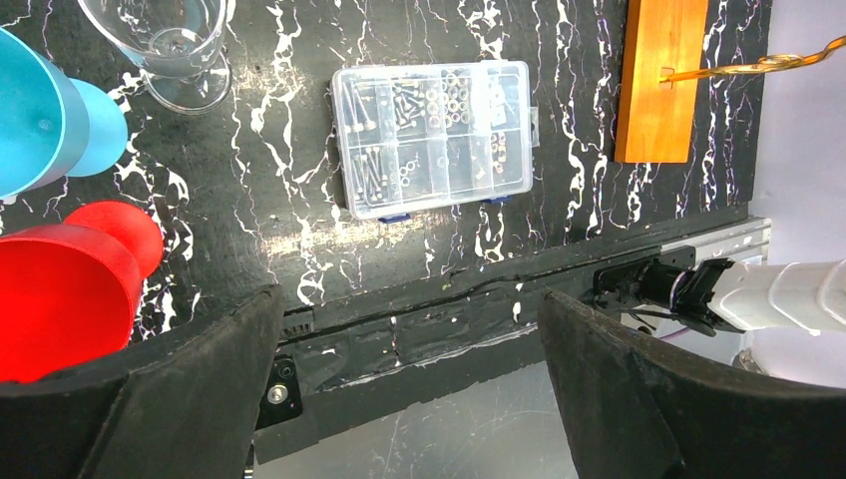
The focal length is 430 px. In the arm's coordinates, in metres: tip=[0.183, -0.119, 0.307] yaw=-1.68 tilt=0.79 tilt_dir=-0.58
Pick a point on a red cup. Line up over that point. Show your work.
Red cup: at (78, 263)
Going straight down, the gripper lands at: (283, 208)
Error right in the image: about -0.133 m
Error up in the image: about -0.013 m
Image right, in the arm's axes = (cos(yaw), sin(yaw)) = (cos(-1.68), sin(-1.68)) = (-0.109, -0.994)
Image up, in the arm's axes = (-sin(yaw), cos(yaw)) = (0.994, -0.109)
Move = error right * image right + error up * image up = -0.133 * (-0.109, -0.994) + (-0.013) * (0.994, -0.109) = (0.002, 0.134) m
Goal = tip + move = (0.183, -0.119) + (0.002, 0.134) = (0.185, 0.015) m
Length of the move = sqrt(0.002^2 + 0.134^2) = 0.134 m
Already lined up (within 0.02 m)? 0.134 >= 0.02, so no
